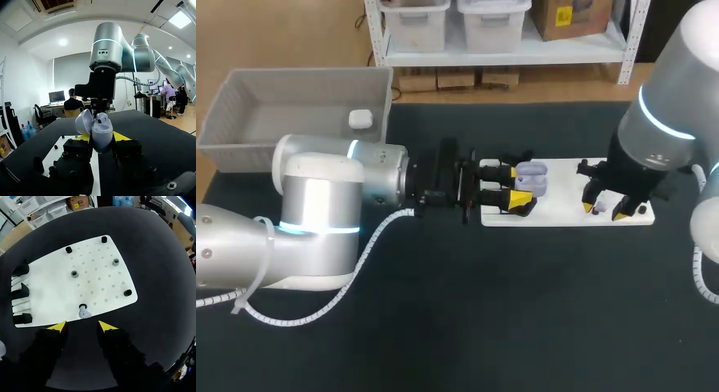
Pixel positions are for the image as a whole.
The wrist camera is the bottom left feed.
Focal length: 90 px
distance to the spot at column 26, row 233 minus distance to the lavender earbud at column 84, row 314 = 975 millimeters
the spot at column 112, row 300 distance from the lavender earbud at column 84, row 314 = 56 millimeters
straight-line distance the spot at column 92, row 350 to the spot at column 96, row 245 = 213 millimeters
the spot at column 39, row 240 observed depth = 180 millimeters
the spot at column 119, row 245 depth (from camera) = 167 millimeters
range to the spot at column 140, row 328 = 145 millimeters
